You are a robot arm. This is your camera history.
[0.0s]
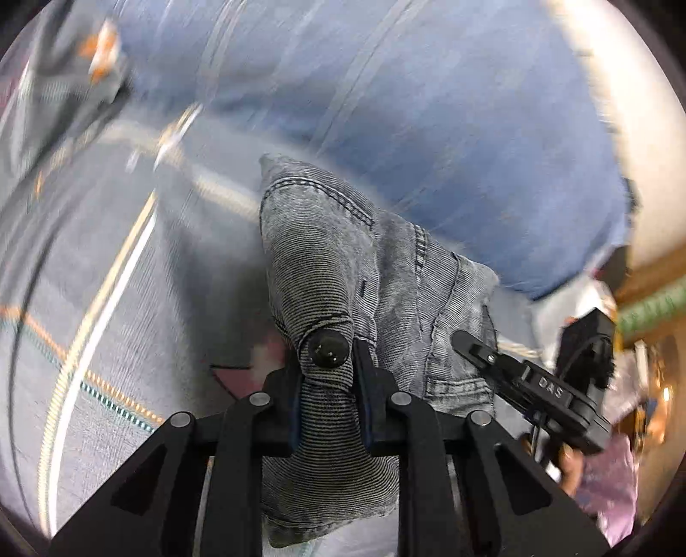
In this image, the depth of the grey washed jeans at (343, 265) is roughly 130mm.
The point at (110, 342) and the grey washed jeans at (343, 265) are 154mm apart.
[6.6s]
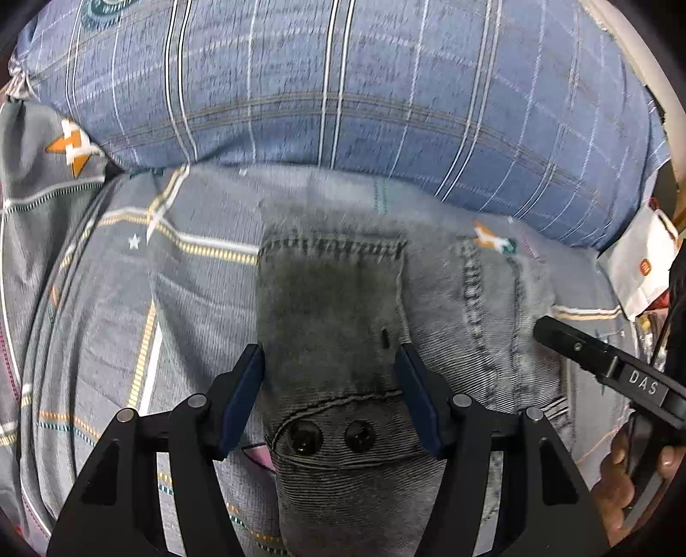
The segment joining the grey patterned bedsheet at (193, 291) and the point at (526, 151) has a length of 381mm.
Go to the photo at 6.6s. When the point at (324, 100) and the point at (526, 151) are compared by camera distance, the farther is the point at (526, 151).
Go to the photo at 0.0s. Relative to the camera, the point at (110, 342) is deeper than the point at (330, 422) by 32mm.
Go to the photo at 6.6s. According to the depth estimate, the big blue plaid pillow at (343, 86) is 191mm from the camera.
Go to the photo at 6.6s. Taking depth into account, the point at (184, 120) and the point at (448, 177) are 296mm apart.
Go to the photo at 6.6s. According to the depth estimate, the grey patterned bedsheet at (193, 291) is 155mm from the camera.
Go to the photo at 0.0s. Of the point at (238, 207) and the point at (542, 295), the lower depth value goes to the point at (238, 207).
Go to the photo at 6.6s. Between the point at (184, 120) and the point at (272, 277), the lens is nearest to the point at (272, 277).
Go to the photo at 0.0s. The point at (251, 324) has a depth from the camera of 167mm.
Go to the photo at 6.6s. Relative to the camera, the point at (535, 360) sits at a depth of 130mm.
